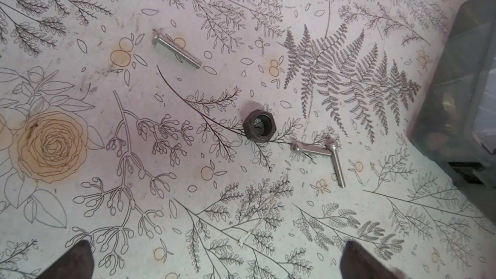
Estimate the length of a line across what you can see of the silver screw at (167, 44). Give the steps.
True span ~ 3.6 cm
Endpoints: (153, 33), (193, 66)
Span in pixels = sqrt((193 - 153)**2 + (66 - 33)**2) = 52 px
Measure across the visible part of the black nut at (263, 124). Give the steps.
True span ~ 2.3 cm
Endpoints: (244, 131), (274, 121)
Span in pixels = sqrt((274 - 244)**2 + (131 - 121)**2) = 32 px
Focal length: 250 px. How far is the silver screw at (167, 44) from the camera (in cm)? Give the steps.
Depth = focal length * true span / span in pixels = 250 * 3.6 / 52 = 17.3 cm
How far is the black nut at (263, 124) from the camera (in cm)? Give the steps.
Depth = focal length * true span / span in pixels = 250 * 2.3 / 32 = 18.0 cm
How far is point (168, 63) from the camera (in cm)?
18.1
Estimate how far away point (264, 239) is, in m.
0.180
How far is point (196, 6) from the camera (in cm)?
19.6
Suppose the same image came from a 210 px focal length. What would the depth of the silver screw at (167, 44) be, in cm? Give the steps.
Depth = focal length * true span / span in pixels = 210 * 3.6 / 52 = 14.5 cm
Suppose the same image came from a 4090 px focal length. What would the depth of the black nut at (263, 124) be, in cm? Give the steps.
Depth = focal length * true span / span in pixels = 4090 * 2.3 / 32 = 294.0 cm
